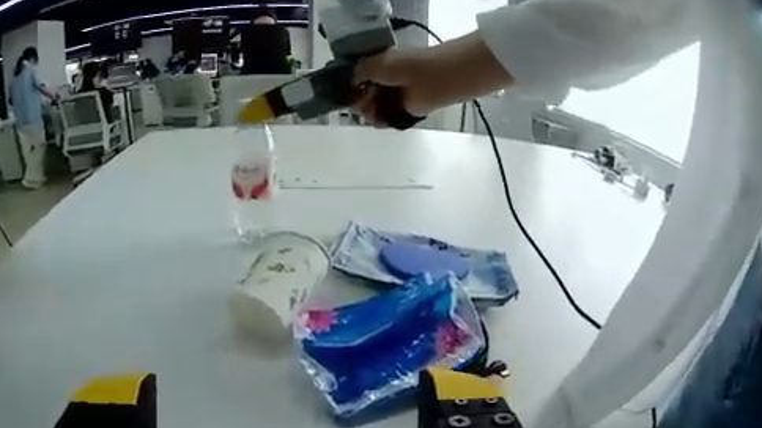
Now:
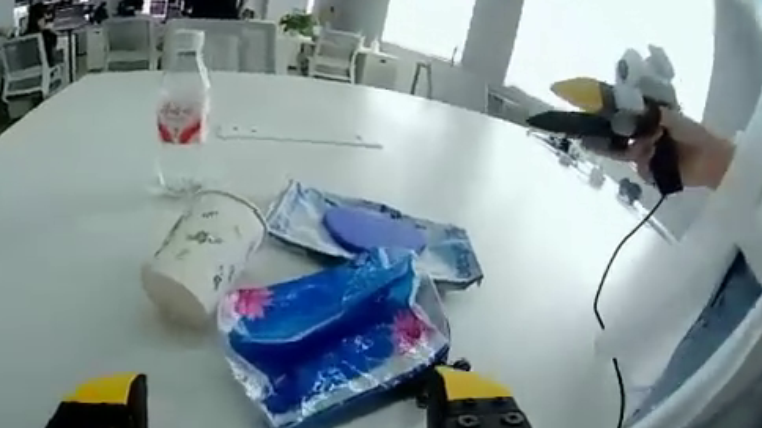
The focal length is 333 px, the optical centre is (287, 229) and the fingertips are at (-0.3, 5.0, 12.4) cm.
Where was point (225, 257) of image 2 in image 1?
[298, 283]
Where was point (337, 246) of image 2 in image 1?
[390, 274]
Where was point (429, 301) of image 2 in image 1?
[467, 312]
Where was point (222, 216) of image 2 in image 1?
[295, 251]
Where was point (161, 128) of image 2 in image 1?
[234, 186]
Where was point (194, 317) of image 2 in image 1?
[274, 331]
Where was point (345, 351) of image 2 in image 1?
[396, 354]
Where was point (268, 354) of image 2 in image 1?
[333, 357]
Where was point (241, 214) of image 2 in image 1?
[310, 250]
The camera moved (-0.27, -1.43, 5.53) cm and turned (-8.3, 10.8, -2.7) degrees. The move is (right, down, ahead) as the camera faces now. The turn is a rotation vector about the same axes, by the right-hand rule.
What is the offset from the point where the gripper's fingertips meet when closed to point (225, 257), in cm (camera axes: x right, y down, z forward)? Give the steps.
Same point in image 1: (298, 283)
Lens distortion: small
With the camera's turn undone = (298, 283) rotated by (8.3, -10.8, 2.7) degrees = (234, 233)
Shift in y = 233 - 257 = -24 px
Pixels from centre = 233 - 229 = 4 px
Depth = (focal length · move down - pixels from centre · move ahead) / shift = (333 · (-1.43) - 4 · 5.53) / (-24) = (-476.19 - 22.12) / (-24) = -498.31 / (-24) = 20.8 cm
Right of the camera = (x - centre x) · depth / focal length = (225 - 287) · 20.8 / 333 = -3.9 cm
Down from the camera = (y - centre y) · depth / focal length = (257 - 229) · 20.8 / 333 = 1.7 cm
From the fingertips = (right, down, depth) - fingertips = (-3.9, 1.7, 20.8) - (-0.3, 5.0, 12.4) = (-3.6, -3.3, 8.4) cm
Would the fingertips close on that exact spot? no
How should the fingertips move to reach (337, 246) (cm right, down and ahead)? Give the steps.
Same point in image 1: (390, 274)
Lens distortion: too large to triangulate
Depth ≈ 30.7 cm
Right of the camera = (x - centre x) · depth / focal length = (337 - 287) · 30.7 / 333 = 4.6 cm
Down from the camera = (y - centre y) · depth / focal length = (246 - 229) · 30.7 / 333 = 1.6 cm
From the fingertips = (right, down, depth) - fingertips = (4.6, 1.6, 30.7) - (-0.3, 5.0, 12.4) = (4.9, -3.4, 18.3) cm
Would the fingertips close on that exact spot? no
